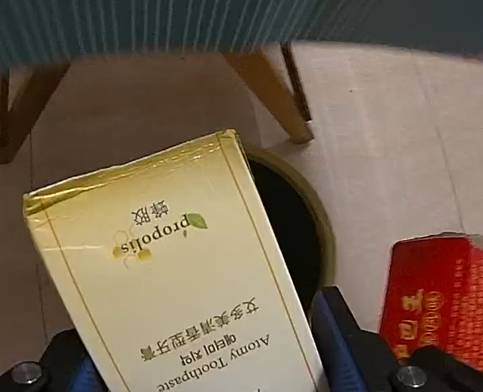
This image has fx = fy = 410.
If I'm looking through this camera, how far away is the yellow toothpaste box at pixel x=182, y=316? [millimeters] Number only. 86
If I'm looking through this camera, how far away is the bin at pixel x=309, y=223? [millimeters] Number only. 431
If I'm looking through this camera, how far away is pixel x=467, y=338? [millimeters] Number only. 134
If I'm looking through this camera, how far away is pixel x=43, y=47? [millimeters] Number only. 112
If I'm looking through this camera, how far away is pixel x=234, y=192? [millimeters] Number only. 89
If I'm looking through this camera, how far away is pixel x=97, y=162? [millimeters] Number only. 624
